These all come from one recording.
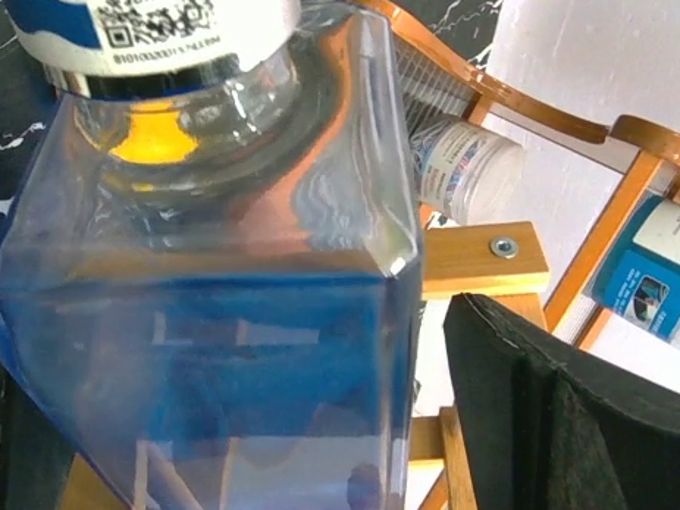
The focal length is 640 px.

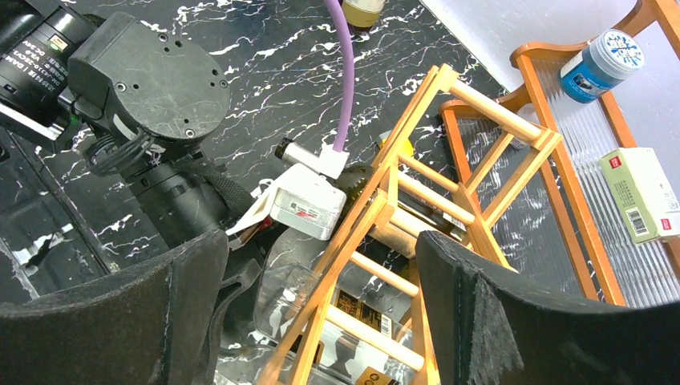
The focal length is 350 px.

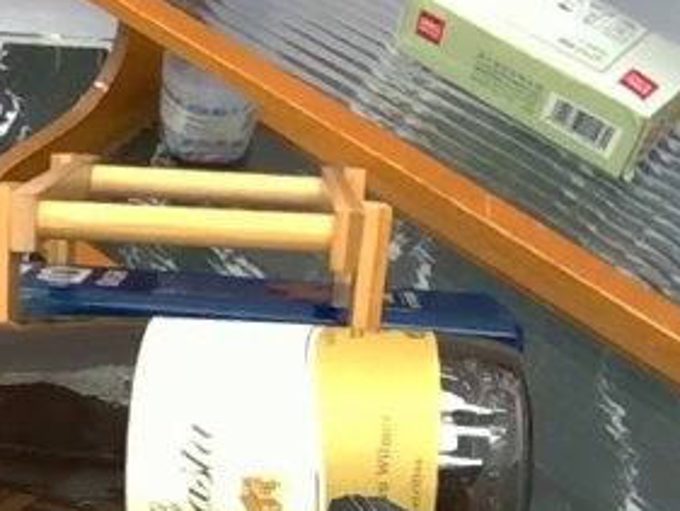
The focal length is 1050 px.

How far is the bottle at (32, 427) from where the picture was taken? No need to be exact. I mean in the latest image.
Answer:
28 cm
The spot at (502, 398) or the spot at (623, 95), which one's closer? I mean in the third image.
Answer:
The spot at (502, 398)
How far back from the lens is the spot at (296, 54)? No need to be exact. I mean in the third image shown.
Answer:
49 cm
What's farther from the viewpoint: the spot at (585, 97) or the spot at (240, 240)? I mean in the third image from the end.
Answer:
The spot at (585, 97)
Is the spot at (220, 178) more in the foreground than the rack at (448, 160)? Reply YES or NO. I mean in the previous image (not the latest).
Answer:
YES
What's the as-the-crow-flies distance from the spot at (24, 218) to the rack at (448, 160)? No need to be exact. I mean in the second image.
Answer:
58 cm
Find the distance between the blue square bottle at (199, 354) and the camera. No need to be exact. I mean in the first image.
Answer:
8 cm
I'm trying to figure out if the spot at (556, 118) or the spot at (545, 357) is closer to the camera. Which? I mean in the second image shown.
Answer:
The spot at (545, 357)
